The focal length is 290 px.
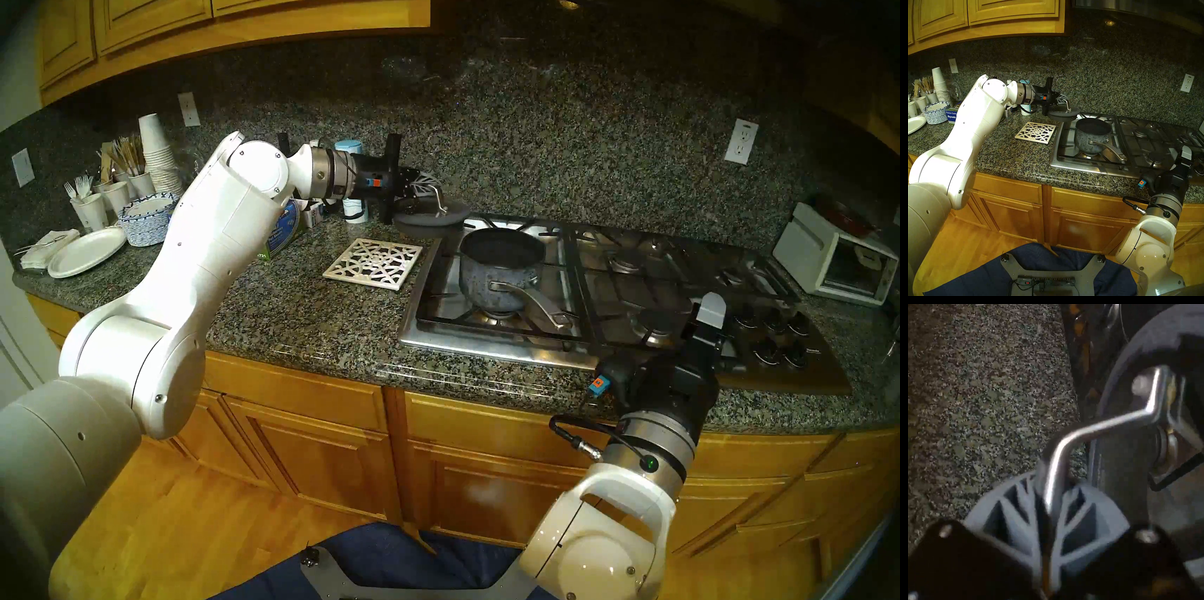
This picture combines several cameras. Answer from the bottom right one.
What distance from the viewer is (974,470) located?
1.608 feet

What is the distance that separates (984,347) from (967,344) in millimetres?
38

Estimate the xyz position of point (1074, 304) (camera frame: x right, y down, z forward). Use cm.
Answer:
(4.5, -32.4, 59.8)

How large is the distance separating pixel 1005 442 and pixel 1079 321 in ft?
0.959

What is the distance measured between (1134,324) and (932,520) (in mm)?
388

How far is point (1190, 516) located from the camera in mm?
281

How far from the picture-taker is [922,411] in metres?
0.505

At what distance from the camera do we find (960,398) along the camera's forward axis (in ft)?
1.785

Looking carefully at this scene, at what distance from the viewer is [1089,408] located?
50.4cm

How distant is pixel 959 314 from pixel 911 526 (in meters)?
0.502

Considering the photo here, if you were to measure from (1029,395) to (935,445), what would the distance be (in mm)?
220

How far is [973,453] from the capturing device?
504 mm

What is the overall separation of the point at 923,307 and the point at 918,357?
6.67 inches

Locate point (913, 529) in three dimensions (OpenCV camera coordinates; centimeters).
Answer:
(-20.6, 11.7, 41.8)

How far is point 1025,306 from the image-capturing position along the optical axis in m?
0.746

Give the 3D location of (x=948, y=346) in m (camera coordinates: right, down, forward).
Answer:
(-0.237, -0.225, 0.593)

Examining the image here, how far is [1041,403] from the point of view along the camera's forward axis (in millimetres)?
603

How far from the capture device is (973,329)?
0.640 meters
